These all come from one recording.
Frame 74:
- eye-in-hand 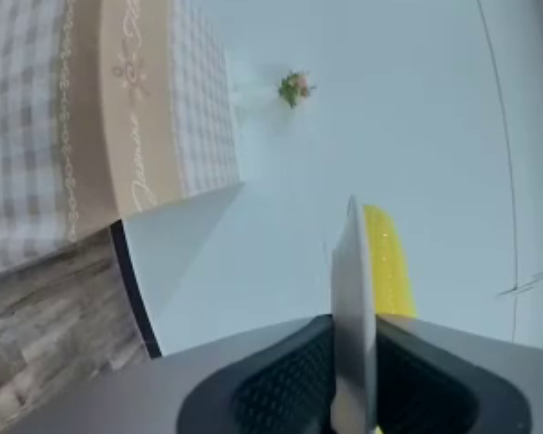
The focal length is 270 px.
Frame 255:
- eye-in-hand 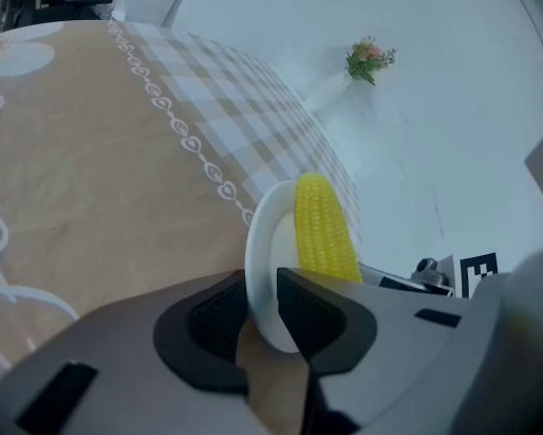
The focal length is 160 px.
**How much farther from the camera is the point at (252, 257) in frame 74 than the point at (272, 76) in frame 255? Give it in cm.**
90.2 cm

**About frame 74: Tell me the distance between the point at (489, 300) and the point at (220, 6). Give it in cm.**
202.3 cm

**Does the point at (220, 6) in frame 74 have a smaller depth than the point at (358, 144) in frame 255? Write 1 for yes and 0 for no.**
0

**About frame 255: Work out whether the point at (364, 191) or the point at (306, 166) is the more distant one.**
the point at (364, 191)

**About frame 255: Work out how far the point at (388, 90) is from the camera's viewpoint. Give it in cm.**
39.0 cm

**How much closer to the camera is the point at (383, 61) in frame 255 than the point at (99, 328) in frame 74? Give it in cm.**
87.2 cm

